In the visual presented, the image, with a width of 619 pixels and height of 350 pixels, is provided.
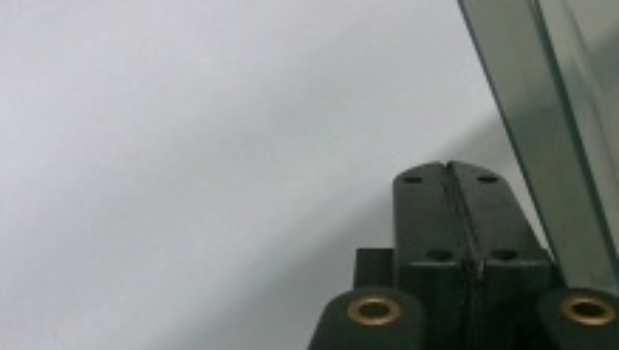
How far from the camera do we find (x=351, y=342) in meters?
0.070

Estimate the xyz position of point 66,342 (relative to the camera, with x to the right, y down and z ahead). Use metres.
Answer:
(-0.046, 0.033, 0.123)

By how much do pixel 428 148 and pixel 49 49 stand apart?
9.0 cm

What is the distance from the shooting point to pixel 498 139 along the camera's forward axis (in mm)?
133

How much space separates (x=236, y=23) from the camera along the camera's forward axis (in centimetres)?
15.7

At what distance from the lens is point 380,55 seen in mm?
154

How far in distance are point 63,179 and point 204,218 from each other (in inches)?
1.22

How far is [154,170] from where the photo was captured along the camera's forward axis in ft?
0.459

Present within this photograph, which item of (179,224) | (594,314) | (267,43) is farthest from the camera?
(267,43)

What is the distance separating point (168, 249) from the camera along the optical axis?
0.132 m

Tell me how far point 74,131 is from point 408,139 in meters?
0.074

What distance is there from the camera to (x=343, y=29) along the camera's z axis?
0.157m

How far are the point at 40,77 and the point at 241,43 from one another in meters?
0.045

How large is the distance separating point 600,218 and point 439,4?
0.070 meters

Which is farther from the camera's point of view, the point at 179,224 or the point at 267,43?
the point at 267,43

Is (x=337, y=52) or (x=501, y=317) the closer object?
(x=501, y=317)

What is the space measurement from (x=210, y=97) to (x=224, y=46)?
0.014m

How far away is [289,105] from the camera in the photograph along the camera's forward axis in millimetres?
147

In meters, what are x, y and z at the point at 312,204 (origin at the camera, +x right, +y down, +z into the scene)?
(0.001, 0.007, 0.136)

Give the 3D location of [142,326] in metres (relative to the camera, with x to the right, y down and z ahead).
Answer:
(-0.032, 0.030, 0.124)

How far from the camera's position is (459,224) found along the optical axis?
93 millimetres

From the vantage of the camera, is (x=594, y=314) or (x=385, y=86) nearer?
(x=594, y=314)

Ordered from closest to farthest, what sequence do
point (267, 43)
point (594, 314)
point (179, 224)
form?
point (594, 314), point (179, 224), point (267, 43)
